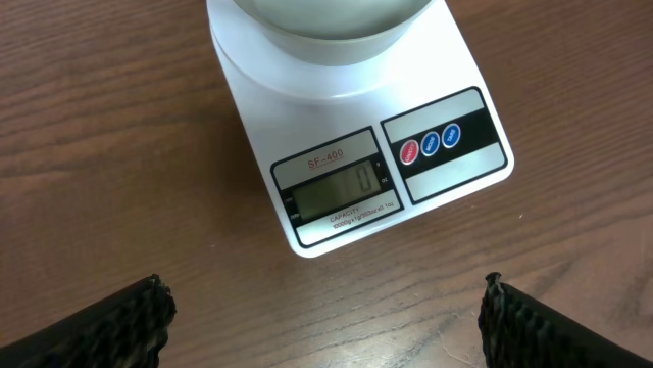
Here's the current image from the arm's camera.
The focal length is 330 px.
Query: Is the display too wide for the fingers, given they open to 1 cm? Return a boolean.
Result: True
Query: The scale seen at [378, 134] doesn't move. Which direction in the frame, up or down, does the display have to travel to reach it?
Result: Up.
